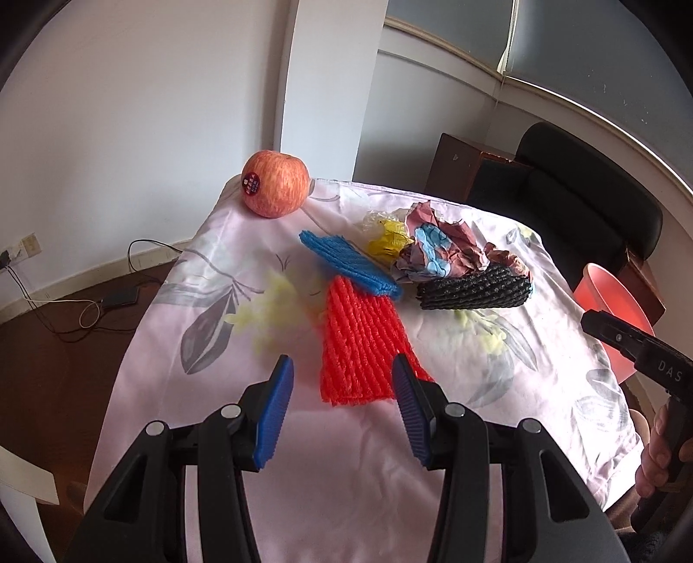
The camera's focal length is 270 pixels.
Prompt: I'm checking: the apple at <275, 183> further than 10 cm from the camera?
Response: Yes.

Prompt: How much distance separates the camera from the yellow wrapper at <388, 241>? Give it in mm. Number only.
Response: 234

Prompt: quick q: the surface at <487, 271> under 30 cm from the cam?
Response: Yes.

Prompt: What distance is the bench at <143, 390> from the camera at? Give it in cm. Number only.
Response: 12.8

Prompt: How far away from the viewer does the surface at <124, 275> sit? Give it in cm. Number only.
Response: 78.6

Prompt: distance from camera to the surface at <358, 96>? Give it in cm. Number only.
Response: 66.9

